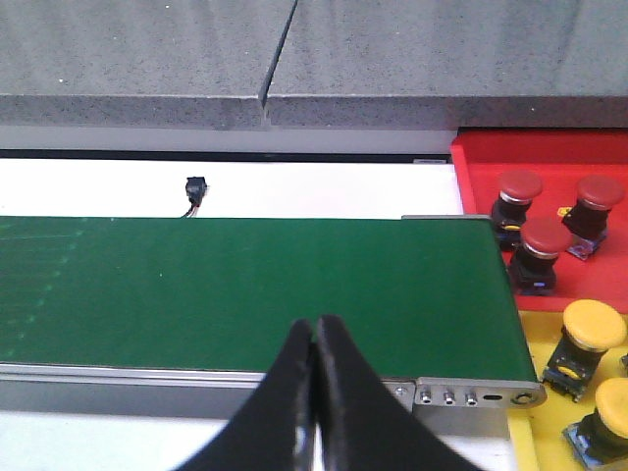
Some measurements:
Estimate the camera's range to the spot at pixel (329, 368). Roughly is fine. 9 cm
Measure the straight-line distance from the spot at pixel (593, 33) to the spot at pixel (379, 188). Roughly is fine. 34 cm
How far does the spot at pixel (379, 188) lie from the point of view of this shot? Roughly is fine. 56 cm
Does the spot at pixel (130, 123) or the spot at pixel (217, 376) sit farther from the camera? The spot at pixel (130, 123)
Find which of the spot at pixel (406, 329) and the spot at pixel (593, 33) lies farther from the camera. The spot at pixel (593, 33)
what depth is the spot at pixel (125, 408) at
Roughly is fine. 37 cm
Between the spot at pixel (130, 123) and the spot at pixel (406, 329), what's the distance? Roughly is fine. 42 cm
